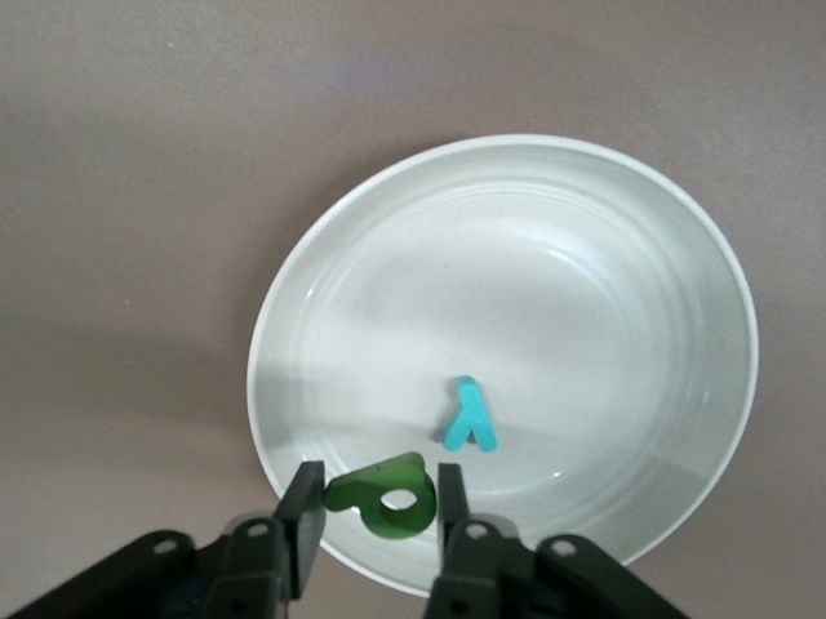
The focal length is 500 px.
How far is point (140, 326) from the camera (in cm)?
20.3
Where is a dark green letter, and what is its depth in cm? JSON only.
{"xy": [387, 504], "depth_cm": 15.9}
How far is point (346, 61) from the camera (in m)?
0.178
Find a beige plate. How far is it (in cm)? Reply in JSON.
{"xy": [556, 258], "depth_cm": 19.8}
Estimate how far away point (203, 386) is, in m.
0.212
